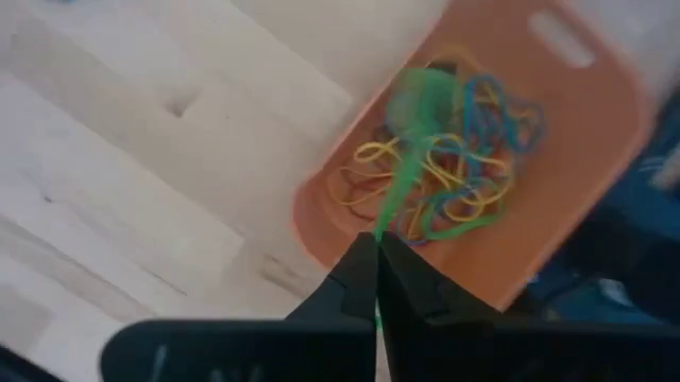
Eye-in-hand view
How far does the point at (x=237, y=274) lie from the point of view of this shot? 28.2 cm
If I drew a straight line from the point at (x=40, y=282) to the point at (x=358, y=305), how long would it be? 32.9 cm
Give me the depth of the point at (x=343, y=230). 27.3 cm
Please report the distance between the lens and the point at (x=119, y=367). 3.7 cm
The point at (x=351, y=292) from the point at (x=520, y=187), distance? 24.5 cm
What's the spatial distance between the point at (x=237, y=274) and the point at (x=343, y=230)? 9.4 cm
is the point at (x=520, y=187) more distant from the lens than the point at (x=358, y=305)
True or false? true
